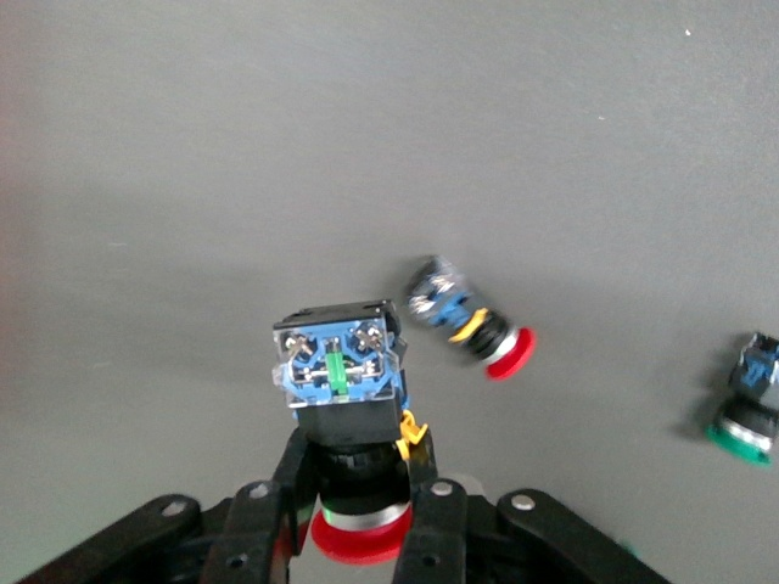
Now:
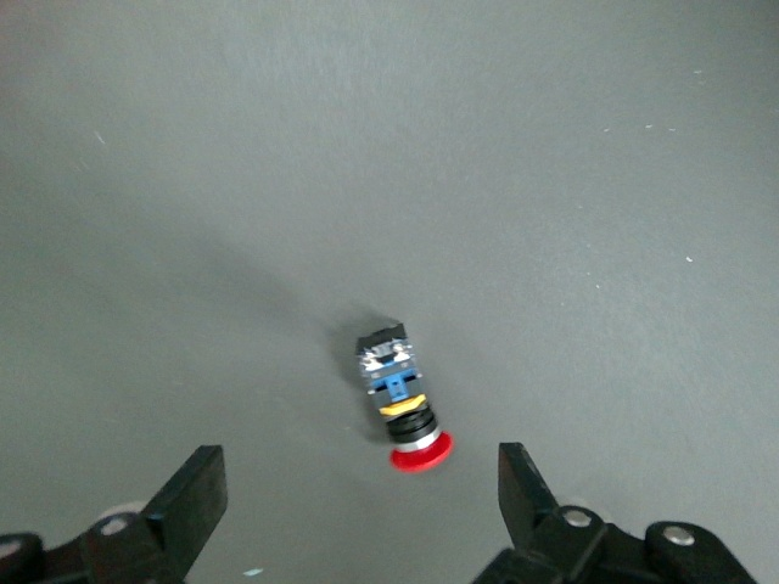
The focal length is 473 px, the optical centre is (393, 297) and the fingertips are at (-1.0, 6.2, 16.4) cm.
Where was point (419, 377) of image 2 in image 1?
[471, 295]
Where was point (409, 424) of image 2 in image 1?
[484, 338]
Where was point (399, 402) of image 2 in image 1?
[464, 325]
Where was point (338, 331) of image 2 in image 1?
[382, 289]
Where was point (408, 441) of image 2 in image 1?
[490, 353]
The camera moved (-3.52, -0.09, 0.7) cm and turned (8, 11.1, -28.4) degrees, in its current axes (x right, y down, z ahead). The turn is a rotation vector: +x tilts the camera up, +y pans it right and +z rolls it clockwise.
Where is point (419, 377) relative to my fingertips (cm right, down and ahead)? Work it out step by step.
Match in image 1: (471, 295)
Lens distortion: small
Corrected for the turn = (471, 295) rotated by (-8, -11.1, 28.4) degrees = (358, 374)
Shift in x = 358 - 419 = -61 px
Pixels from centre = 358 - 393 = -35 px
Depth = (focal length * move right - pixels from centre * move ahead) / shift = (473 * (-3.52) - (-35) * 0.7) / (-61) = (-1664.96 - (-24.5)) / (-61) = -1640.46 / (-61) = 26.9 cm
Right of the camera = (x - centre x) * depth / focal length = (419 - 393) * 26.9 / 473 = 1.5 cm
Down from the camera = (y - centre y) * depth / focal length = (377 - 297) * 26.9 / 473 = 4.5 cm
From the fingertips = (right, down, depth) - fingertips = (1.5, 4.5, 26.9) - (-1.0, 6.2, 16.4) = (2.5, -1.7, 10.5) cm
If I closed now, would that point be between the fingertips? no
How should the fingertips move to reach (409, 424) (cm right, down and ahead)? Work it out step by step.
Match in image 1: (484, 338)
Lens distortion: small
Corrected for the turn = (484, 338) rotated by (-8, -11.1, 28.4) degrees = (349, 419)
Shift in x = 349 - 409 = -60 px
Pixels from centre = 349 - 393 = -44 px
Depth = (focal length * move right - pixels from centre * move ahead) / shift = (473 * (-3.52) - (-44) * 0.7) / (-60) = (-1664.96 - (-30.8)) / (-60) = -1634.16 / (-60) = 27.2 cm
Right of the camera = (x - centre x) * depth / focal length = (409 - 393) * 27.2 / 473 = 0.9 cm
Down from the camera = (y - centre y) * depth / focal length = (424 - 297) * 27.2 / 473 = 7.3 cm
From the fingertips = (right, down, depth) - fingertips = (0.9, 7.3, 27.2) - (-1.0, 6.2, 16.4) = (1.9, 1.1, 10.8) cm
If I closed now, would that point be between the fingertips? no
